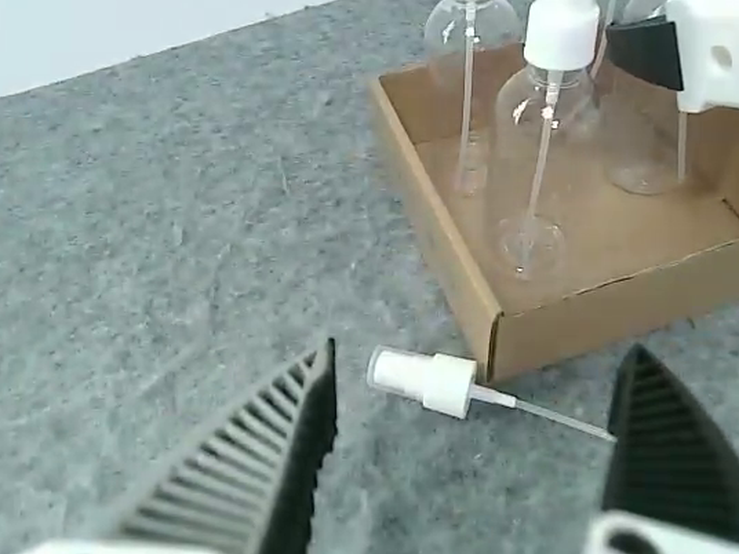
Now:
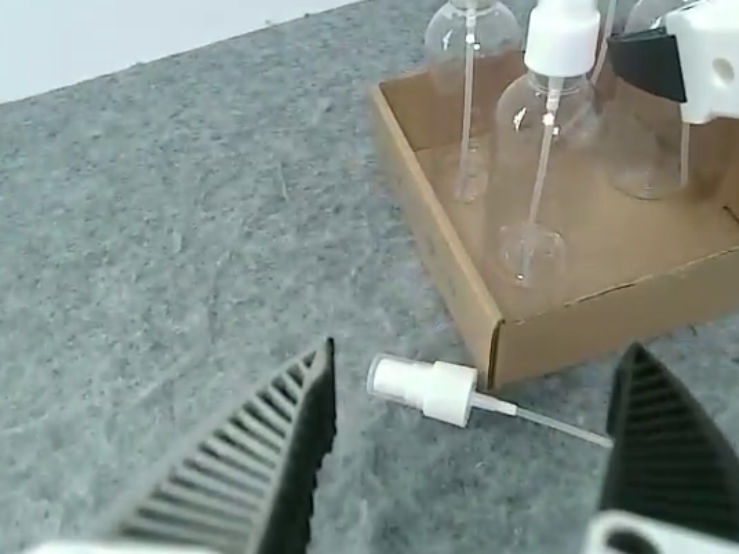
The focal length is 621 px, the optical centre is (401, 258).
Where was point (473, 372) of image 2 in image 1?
[472, 365]
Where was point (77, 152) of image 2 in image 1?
[78, 145]
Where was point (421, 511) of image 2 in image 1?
[420, 502]
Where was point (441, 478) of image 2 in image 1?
[441, 470]
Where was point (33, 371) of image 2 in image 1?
[36, 364]
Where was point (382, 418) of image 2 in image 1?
[382, 410]
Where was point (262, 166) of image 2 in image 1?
[262, 159]
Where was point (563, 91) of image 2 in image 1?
[562, 85]
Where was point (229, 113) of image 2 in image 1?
[230, 106]
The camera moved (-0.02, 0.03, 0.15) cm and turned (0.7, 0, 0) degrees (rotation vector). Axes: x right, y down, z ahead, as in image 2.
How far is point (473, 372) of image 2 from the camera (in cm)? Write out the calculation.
Match in image 1: (472, 365)
Lens distortion: small
Corrected for the turn = (472, 365) rotated by (-0.7, 0, 0) degrees = (472, 373)
Disparity in x = 472 - 473 = -1 px, too small to triangulate
Depth: about 25.4 cm
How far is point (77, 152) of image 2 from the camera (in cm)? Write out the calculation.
Match in image 1: (78, 145)
Lens distortion: small
Corrected for the turn = (78, 145) rotated by (-0.7, 0, 0) degrees = (79, 153)
Disparity in x = 79 - 77 = 2 px, too small to triangulate
Depth: about 40.6 cm
